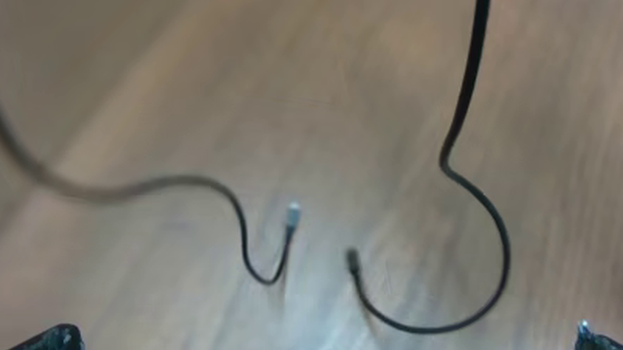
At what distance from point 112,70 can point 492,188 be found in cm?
47.4

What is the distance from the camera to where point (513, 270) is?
50.1 centimetres

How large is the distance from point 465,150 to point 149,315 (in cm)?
38.0

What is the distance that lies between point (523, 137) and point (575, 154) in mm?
60

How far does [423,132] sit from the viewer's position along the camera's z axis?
57.7 centimetres

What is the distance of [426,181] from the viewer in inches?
21.67

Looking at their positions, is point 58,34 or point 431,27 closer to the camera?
point 58,34

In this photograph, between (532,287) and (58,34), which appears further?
(58,34)

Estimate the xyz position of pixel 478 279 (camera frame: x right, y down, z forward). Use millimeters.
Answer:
(169, 106, 500)

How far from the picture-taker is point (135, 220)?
22.08 inches

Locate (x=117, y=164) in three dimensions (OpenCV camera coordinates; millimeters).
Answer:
(-224, -12, 593)

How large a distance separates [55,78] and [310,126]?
286mm

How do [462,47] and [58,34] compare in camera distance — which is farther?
[462,47]

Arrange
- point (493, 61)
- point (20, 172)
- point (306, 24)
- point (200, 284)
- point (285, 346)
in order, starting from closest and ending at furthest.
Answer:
point (285, 346)
point (200, 284)
point (20, 172)
point (493, 61)
point (306, 24)

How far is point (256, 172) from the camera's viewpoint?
0.574m

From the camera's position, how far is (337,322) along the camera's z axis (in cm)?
49.4

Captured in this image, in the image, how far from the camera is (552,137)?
0.560 metres

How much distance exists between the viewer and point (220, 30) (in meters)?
0.668

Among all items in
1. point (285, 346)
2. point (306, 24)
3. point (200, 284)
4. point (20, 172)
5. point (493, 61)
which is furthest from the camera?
point (306, 24)

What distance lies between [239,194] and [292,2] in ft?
0.931

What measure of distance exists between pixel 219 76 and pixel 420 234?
1.032ft

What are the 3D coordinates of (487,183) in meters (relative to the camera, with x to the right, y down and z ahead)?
(0.193, 0.009, 0.543)

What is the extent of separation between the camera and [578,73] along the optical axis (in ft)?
1.945
